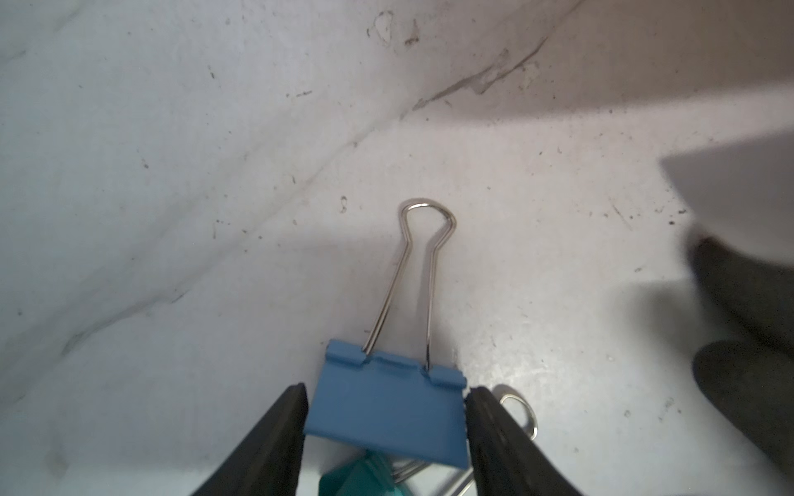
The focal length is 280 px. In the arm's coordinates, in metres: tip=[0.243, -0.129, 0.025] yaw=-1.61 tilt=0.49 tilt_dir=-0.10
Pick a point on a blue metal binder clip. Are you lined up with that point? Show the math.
Blue metal binder clip: at (388, 415)
Spot straight below the gripper: (391, 401)
Offset right in the picture: about -0.001 m
Offset up in the picture: about -0.001 m
Picture right, in the arm's axes = (cos(yaw), sin(yaw)) = (cos(-1.61), sin(-1.61)) = (-0.039, -0.999)
Picture up, in the arm's axes = (-sin(yaw), cos(yaw)) = (0.999, -0.039)
Move = offset right * picture right + offset up * picture up = -0.001 * (-0.039, -0.999) + (-0.001) * (0.999, -0.039) = (-0.001, 0.001) m
New position = tip + move = (0.243, -0.129) + (-0.001, 0.001) = (0.242, -0.128) m
Distance to move = sqrt((-0.001)^2 + 0.001^2) = 0.001 m
Lined up (within 0.02 m)? 0.001 < 0.02, so yes
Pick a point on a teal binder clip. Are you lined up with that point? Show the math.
Teal binder clip: at (361, 476)
Spot straight below the gripper: (391, 401)
Offset right in the picture: about -0.010 m
Offset up in the picture: about -0.024 m
Picture right, in the arm's axes = (cos(yaw), sin(yaw)) = (cos(-1.61), sin(-1.61)) = (-0.039, -0.999)
Picture up, in the arm's axes = (-sin(yaw), cos(yaw)) = (0.999, -0.039)
Move = offset right * picture right + offset up * picture up = -0.010 * (-0.039, -0.999) + (-0.024) * (0.999, -0.039) = (-0.024, 0.011) m
New position = tip + move = (0.243, -0.129) + (-0.024, 0.011) = (0.219, -0.118) m
Distance to move = sqrt((-0.024)^2 + 0.011^2) = 0.026 m
Lined up (within 0.02 m)? 0.026 >= 0.02, so no
